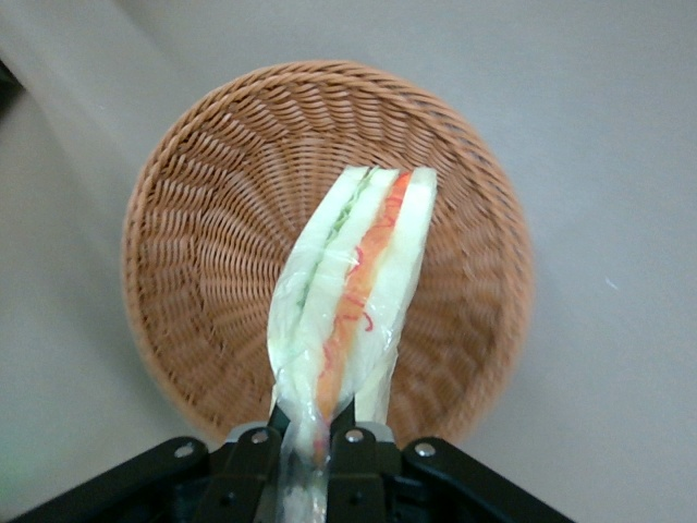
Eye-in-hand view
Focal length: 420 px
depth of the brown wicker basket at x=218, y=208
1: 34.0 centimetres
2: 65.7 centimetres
1: 34.0 centimetres
